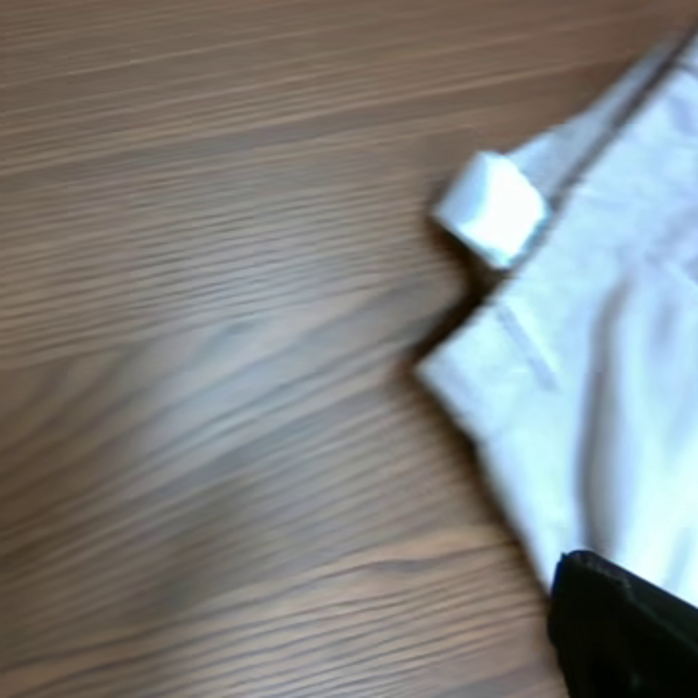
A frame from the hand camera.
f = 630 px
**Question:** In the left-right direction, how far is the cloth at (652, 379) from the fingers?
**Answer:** Right by 18.5 cm

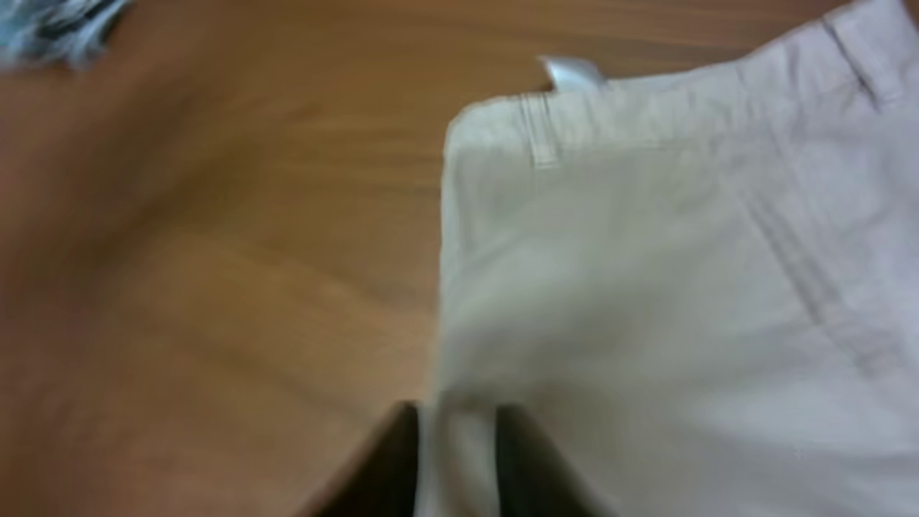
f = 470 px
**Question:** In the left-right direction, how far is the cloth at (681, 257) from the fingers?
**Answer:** Right by 12.3 cm

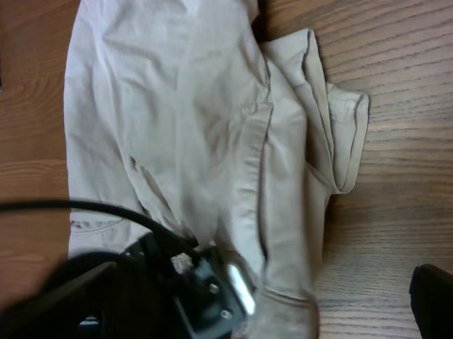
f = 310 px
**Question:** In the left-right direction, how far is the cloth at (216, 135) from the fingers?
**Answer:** Left by 5.0 cm

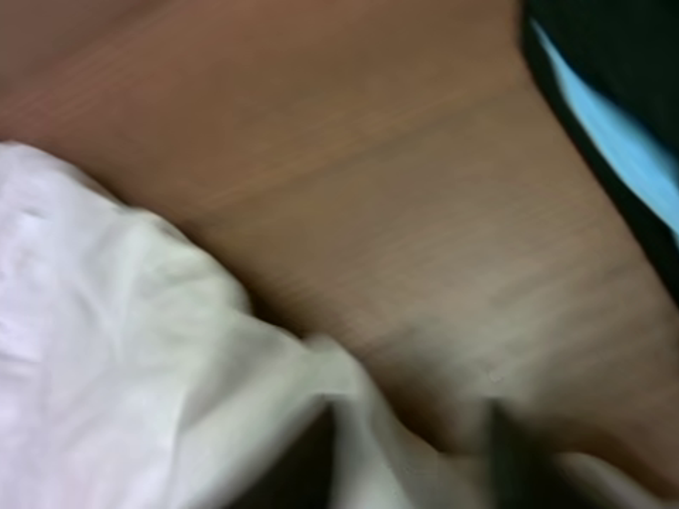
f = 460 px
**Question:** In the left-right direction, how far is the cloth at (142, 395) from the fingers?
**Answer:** Left by 10.6 cm

